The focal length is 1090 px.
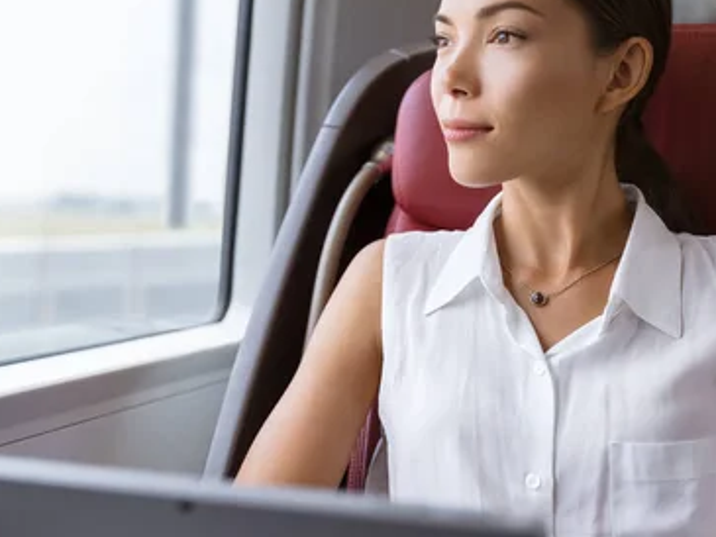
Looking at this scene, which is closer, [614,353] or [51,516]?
[51,516]

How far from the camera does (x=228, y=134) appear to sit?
6.90ft

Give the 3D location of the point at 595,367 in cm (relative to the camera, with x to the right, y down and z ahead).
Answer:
(23, 10, 108)

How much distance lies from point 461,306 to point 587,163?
8.0 inches

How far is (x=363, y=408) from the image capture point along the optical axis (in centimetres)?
117

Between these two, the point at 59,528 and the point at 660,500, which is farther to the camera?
the point at 660,500

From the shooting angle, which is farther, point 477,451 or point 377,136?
point 377,136

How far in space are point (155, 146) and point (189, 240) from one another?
199 mm

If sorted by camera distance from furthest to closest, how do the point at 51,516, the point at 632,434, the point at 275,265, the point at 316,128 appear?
the point at 316,128 > the point at 275,265 > the point at 632,434 > the point at 51,516

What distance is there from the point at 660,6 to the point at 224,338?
1071 mm

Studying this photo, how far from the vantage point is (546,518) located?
1057 millimetres

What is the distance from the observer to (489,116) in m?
1.07

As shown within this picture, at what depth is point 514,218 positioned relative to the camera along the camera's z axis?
1.20 m

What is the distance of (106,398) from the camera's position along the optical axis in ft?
5.20

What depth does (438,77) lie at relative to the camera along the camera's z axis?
3.61ft

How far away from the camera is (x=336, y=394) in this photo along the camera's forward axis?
115cm

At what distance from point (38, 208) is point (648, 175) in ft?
2.97

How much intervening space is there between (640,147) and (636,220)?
0.38 ft

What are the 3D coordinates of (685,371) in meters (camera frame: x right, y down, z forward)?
(0.31, 0.10, 1.06)

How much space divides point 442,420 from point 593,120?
347mm

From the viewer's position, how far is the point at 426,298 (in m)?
1.16

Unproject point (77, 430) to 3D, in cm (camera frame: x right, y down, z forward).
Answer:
(-40, 23, 153)

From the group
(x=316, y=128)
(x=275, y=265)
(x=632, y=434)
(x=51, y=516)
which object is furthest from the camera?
(x=316, y=128)
